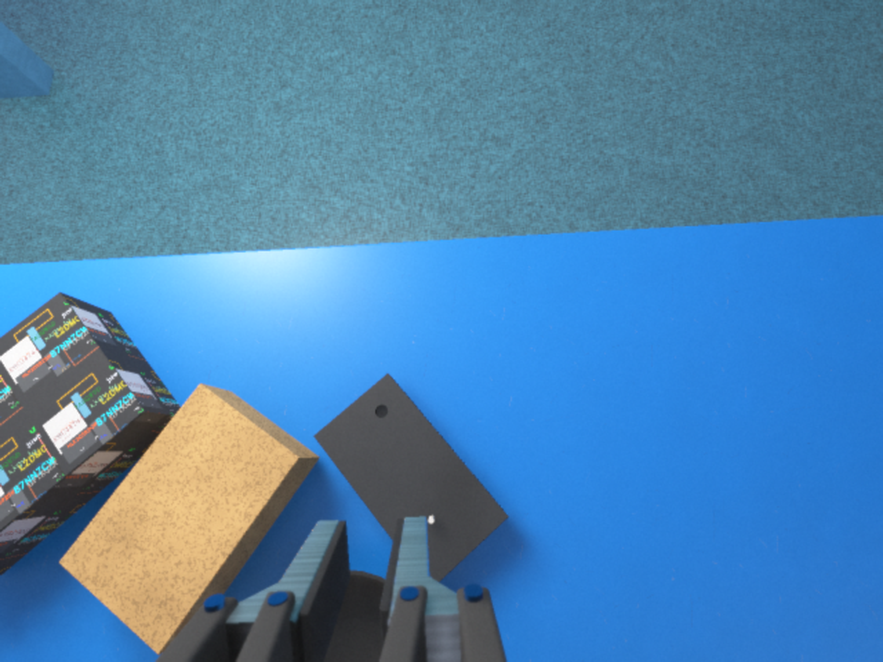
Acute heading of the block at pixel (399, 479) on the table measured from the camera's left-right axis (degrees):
49°
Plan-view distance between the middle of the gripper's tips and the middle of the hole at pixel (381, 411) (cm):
8 centimeters
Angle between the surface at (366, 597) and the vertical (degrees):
51°
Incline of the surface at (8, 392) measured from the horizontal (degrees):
0°
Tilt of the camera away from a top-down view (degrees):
15°
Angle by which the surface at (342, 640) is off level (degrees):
0°
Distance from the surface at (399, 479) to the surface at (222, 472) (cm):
15 centimeters
